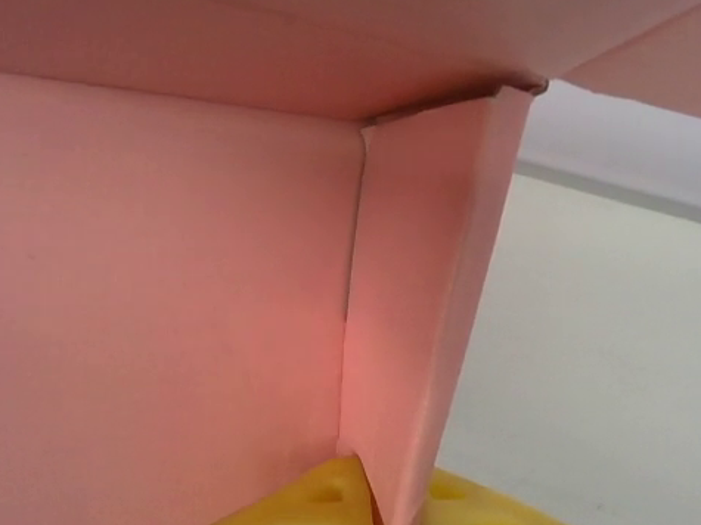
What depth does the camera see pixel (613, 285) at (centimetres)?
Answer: roughly 42.1 cm
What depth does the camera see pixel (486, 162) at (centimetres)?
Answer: roughly 6.2 cm
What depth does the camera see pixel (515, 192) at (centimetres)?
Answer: roughly 48.7 cm
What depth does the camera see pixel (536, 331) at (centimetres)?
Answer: roughly 39.6 cm
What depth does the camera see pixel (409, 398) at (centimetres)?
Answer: roughly 7.2 cm
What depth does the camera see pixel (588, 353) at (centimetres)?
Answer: roughly 38.3 cm
